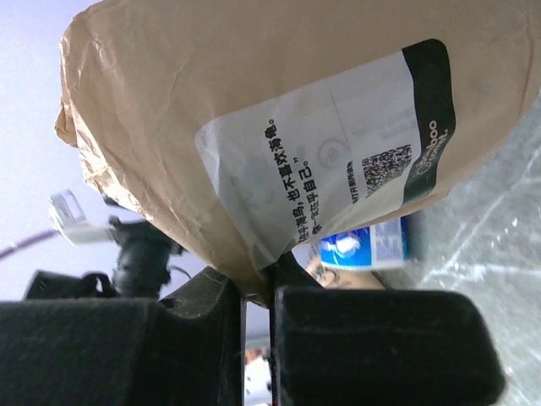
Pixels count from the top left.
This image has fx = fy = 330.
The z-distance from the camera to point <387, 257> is 37.6 cm.
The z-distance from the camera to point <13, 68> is 51.0 cm.
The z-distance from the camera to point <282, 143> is 8.2 cm.
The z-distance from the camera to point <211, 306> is 7.1 cm.
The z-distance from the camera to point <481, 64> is 9.3 cm.
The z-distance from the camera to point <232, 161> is 8.1 cm.
